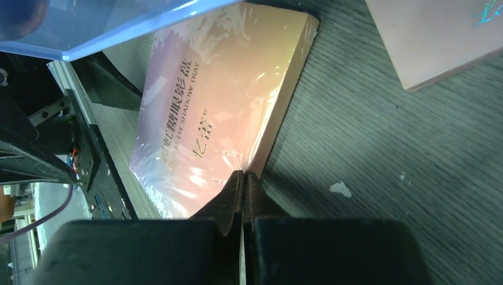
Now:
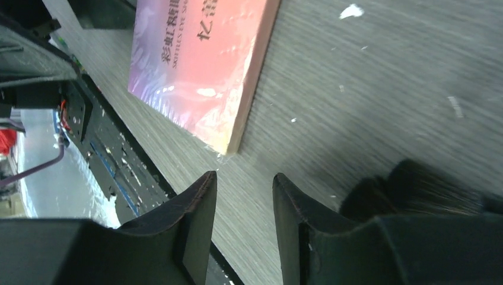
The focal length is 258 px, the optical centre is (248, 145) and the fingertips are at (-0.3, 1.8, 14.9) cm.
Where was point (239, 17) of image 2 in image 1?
[230, 153]
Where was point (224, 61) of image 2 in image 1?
[213, 186]
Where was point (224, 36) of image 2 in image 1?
[216, 164]
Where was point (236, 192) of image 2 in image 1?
out of view
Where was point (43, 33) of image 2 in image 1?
[54, 111]
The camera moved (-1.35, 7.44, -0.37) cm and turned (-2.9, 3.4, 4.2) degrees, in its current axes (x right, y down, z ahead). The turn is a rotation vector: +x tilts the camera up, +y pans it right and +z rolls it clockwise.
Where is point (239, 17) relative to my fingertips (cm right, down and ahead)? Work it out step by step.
Match in image 1: (230, 153)
Lens distortion: small
Without the rotation = (230, 153) rotated by (2.9, -3.4, -4.2) degrees = (215, 142)
Shift in y = 142 − 17 = 125 px
Pixels from centre = 142 − 145 = -3 px
Depth = (focal length × move down − pixels from centre × move ahead) ÷ shift = (258 × 7.44 − (-3) × (-0.37)) ÷ 125 = (1919.52 − 1.11) ÷ 125 = 1918.41 ÷ 125 = 15.3 cm
Right of the camera = (x − centre x) × depth ÷ focal length = (239 − 248) × 15.3 ÷ 258 = -0.5 cm
Down from the camera = (y − centre y) × depth ÷ focal length = (17 − 145) × 15.3 ÷ 258 = -7.6 cm
From the fingertips = (right, down, depth) − fingertips = (-0.5, -7.6, 15.3) − (-0.3, 1.8, 14.9) = (-0.2, -9.4, 0.4) cm
Between the fingers? no
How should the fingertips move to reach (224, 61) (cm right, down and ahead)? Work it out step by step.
Match in image 1: (213, 186)
Lens distortion: small
Without the rotation = (213, 186) rotated by (2.9, -3.4, -4.2) degrees = (200, 176)
Shift in y = 176 − 61 = 115 px
Pixels from centre = 176 − 145 = 31 px
Depth = (focal length × move down − pixels from centre × move ahead) ÷ shift = (258 × 7.44 − 31 × (-0.37)) ÷ 115 = (1919.52 − (-11.47)) ÷ 115 = 1930.99 ÷ 115 = 16.8 cm
Right of the camera = (x − centre x) × depth ÷ focal length = (224 − 248) × 16.8 ÷ 258 = -1.6 cm
Down from the camera = (y − centre y) × depth ÷ focal length = (61 − 145) × 16.8 ÷ 258 = -5.5 cm
From the fingertips = (right, down, depth) − fingertips = (-1.6, -5.5, 16.8) − (-0.3, 1.8, 14.9) = (-1.3, -7.3, 1.9) cm
Between the fingers? no
